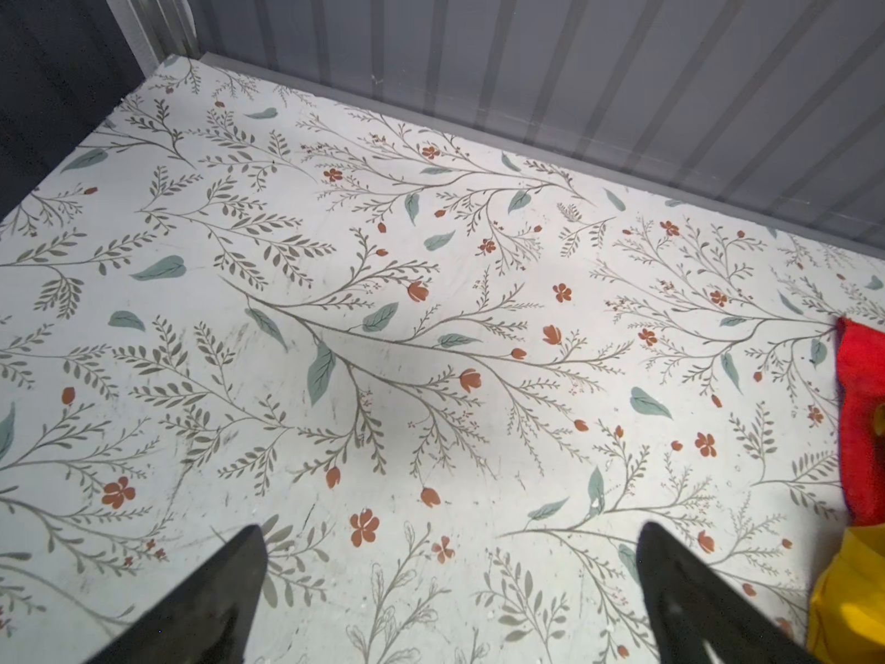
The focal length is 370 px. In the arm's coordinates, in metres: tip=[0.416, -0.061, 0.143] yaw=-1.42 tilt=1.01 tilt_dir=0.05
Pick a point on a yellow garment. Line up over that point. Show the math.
Yellow garment: at (864, 621)
Where the gripper would land: (410, 560)
Offset right in the image ≈ 0.250 m
Offset up in the image ≈ -0.030 m
Image right, in the arm's axes = (cos(yaw), sin(yaw)) = (cos(-1.42), sin(-1.42)) = (0.150, -0.989)
Image up, in the arm's axes = (-sin(yaw), cos(yaw)) = (0.989, 0.150)
Move = offset right × image right + offset up × image up = 0.250 × (0.150, -0.989) + (-0.030) × (0.989, 0.150) = (0.008, -0.252) m
Goal = tip + move = (0.416, -0.061) + (0.008, -0.252) = (0.424, -0.313) m
Length of the move = √(0.008² + (-0.252)²) = 0.252 m
Lined up already (within 0.02 m)? 0.252 ≥ 0.02, so no
